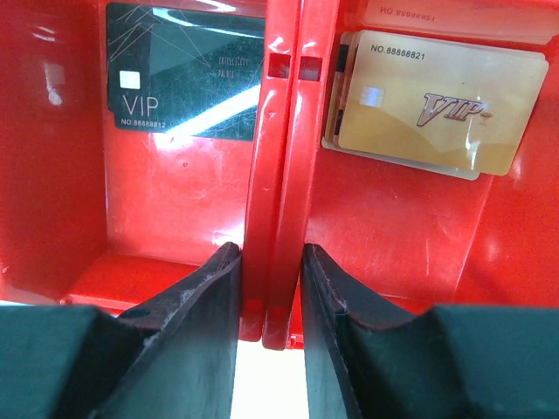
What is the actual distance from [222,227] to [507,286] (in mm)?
157

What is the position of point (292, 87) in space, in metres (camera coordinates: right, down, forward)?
(0.004, -0.036, 0.103)

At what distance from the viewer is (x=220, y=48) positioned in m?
0.173

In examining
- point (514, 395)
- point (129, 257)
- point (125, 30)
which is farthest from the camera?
point (129, 257)

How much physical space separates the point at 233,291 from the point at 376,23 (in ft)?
0.465

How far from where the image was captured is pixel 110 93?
0.612 feet

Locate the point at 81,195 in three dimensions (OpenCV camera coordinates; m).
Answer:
(-0.108, -0.007, 0.188)

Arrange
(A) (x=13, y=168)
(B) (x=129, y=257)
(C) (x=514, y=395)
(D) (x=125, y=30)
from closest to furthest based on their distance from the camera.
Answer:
(C) (x=514, y=395) < (A) (x=13, y=168) < (D) (x=125, y=30) < (B) (x=129, y=257)

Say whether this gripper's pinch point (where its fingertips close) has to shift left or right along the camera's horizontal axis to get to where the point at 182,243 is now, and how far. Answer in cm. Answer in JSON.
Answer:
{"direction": "left", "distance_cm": 5.6}

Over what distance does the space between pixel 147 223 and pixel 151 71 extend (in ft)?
0.290

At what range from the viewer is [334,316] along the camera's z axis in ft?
0.236

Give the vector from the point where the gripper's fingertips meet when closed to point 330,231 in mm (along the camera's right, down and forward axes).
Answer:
(33, -4, 49)

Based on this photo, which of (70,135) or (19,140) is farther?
(70,135)

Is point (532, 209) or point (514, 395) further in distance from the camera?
point (532, 209)

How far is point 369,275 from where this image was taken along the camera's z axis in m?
0.204

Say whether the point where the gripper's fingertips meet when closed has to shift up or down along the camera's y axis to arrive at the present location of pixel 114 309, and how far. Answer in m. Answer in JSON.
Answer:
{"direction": "down", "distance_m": 0.034}

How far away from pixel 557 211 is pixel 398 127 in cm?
8.1

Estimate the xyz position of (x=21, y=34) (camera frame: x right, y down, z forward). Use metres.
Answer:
(-0.108, -0.073, 0.143)

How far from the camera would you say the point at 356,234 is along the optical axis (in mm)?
198

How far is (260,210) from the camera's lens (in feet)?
0.372

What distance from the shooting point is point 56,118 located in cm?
16.6

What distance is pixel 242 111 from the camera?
7.17 inches

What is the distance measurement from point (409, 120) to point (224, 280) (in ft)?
0.399

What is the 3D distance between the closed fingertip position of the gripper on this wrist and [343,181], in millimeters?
66

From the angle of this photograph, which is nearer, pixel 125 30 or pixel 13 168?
pixel 13 168

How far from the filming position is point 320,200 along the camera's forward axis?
0.640ft

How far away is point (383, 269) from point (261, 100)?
13.8 centimetres
